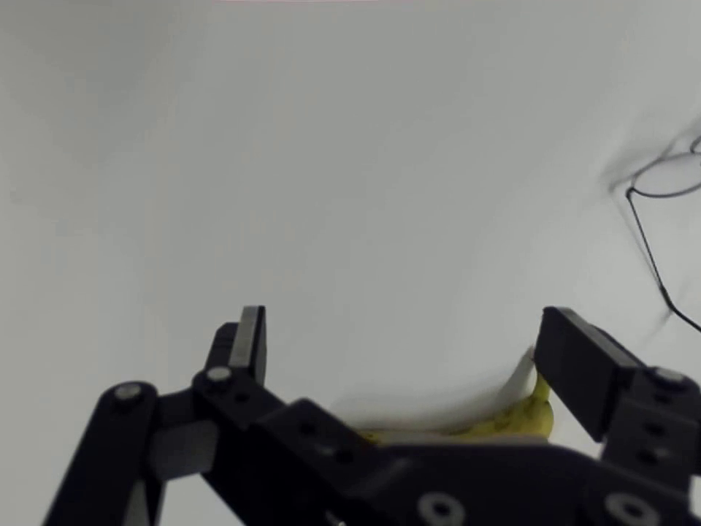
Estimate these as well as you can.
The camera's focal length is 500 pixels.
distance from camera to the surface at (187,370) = 38.4 cm.
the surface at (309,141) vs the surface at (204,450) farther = The surface at (309,141).
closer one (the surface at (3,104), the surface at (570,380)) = The surface at (570,380).
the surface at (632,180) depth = 38.5 cm.
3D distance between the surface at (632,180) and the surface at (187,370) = 36.2 cm.
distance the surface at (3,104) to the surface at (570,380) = 37.1 cm.
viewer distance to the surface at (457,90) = 35.2 cm.
